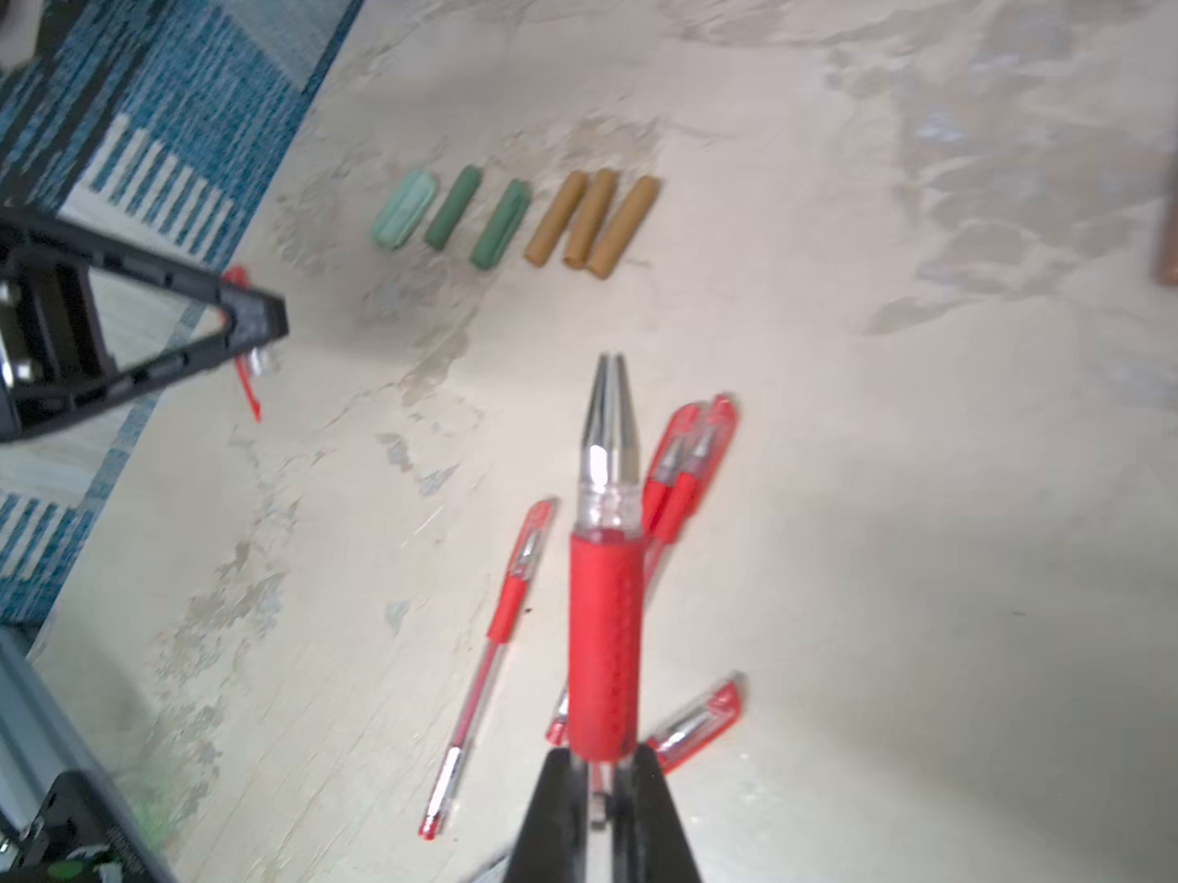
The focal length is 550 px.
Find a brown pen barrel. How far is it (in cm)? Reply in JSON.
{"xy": [642, 195], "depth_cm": 29.8}
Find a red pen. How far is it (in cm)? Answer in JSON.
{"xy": [535, 531], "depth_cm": 26.5}
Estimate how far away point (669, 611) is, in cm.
23.1
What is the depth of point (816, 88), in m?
0.282
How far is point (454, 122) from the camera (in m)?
0.421
